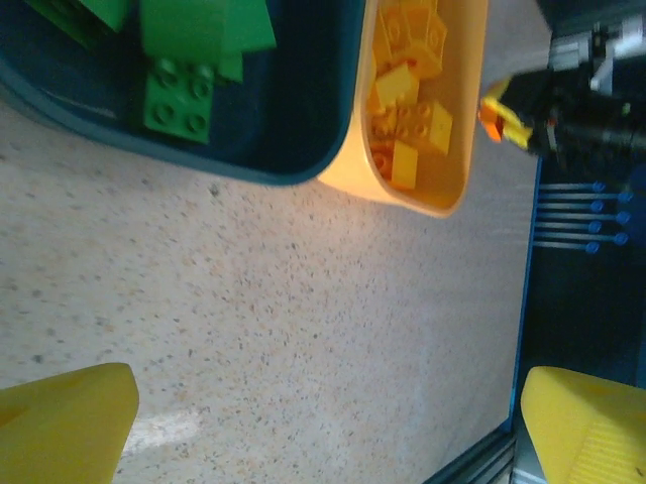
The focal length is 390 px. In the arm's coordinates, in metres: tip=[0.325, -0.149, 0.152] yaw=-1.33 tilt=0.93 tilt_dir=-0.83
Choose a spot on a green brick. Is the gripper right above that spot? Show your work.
Green brick: pixel (178, 101)
Going straight down, the gripper lands at: (103, 299)
Gap right in the picture: about 0.027 m
Gap up in the picture: about 0.093 m
Picture right, in the arm's axes = (cos(yaw), sin(yaw)) = (cos(-1.33), sin(-1.33)) = (0.238, -0.971)
Picture up, in the arm's axes = (-sin(yaw), cos(yaw)) = (0.971, 0.238)
Move = gap right * picture right + gap up * picture up = 0.027 * (0.238, -0.971) + 0.093 * (0.971, 0.238) = (0.097, -0.004) m
Goal = tip + move = (0.325, -0.149) + (0.097, -0.004) = (0.422, -0.153) m
Distance to move = sqrt(0.097^2 + (-0.004)^2) = 0.097 m
Lined up (within 0.02 m)? 0.097 >= 0.02, so no
